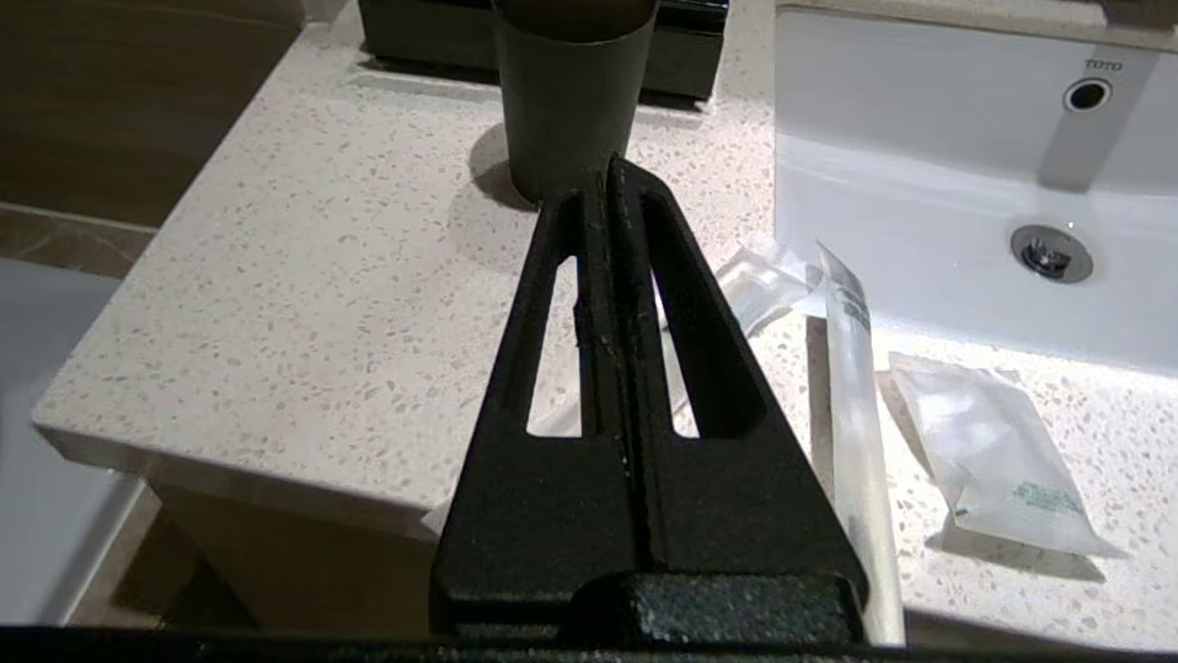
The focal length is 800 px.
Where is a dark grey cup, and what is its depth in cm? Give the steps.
Location: (573, 74)
Opposite edges: (500, 85), (646, 69)
Size in pixels = √((646 - 500)² + (85 - 69)²) = 147 px
Actual size ≈ 6.8 cm
Depth = focal length · actual size / size in pixels = 800 · 6.8 / 147 = 37.0 cm
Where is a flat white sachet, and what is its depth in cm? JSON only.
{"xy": [995, 455], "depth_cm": 30.3}
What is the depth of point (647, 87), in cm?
47.1
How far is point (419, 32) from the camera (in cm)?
47.4
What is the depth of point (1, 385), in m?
0.619
